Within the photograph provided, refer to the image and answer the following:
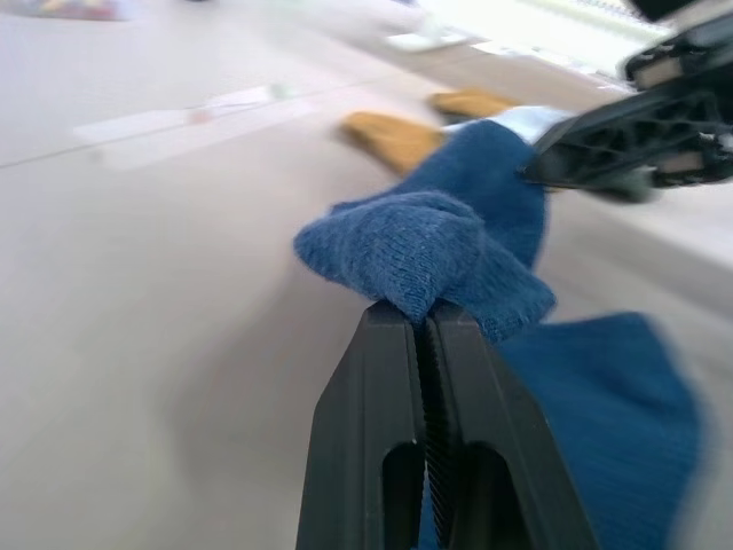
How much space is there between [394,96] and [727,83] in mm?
285

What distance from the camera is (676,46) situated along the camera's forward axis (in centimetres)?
16.5

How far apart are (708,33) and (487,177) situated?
0.310ft

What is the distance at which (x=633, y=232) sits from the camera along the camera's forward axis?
30.1 cm

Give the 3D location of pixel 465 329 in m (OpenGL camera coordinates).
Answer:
(0.017, -0.009, -0.077)

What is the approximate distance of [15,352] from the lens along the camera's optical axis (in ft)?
0.486

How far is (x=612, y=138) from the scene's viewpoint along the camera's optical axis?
0.554 feet

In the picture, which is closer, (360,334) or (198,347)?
(360,334)

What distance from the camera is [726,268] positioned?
287 mm

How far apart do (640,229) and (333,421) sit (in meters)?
0.313

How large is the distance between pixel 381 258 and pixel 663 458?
5.33 inches

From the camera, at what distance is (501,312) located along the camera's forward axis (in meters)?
0.109

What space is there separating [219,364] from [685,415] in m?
0.176

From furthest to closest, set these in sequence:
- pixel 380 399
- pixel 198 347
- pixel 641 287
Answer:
pixel 641 287 > pixel 198 347 > pixel 380 399

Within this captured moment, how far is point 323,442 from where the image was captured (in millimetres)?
60

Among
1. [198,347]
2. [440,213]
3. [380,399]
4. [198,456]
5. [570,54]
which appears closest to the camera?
[380,399]

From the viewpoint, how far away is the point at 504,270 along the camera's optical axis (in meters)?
0.117

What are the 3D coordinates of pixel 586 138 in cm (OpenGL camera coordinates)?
(8.3, 5.3, -16.8)

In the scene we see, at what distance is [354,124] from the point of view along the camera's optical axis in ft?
1.049

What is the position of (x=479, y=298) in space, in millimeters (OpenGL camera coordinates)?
(26, -5, -107)

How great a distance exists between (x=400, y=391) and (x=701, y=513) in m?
0.150

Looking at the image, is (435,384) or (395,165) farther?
(395,165)
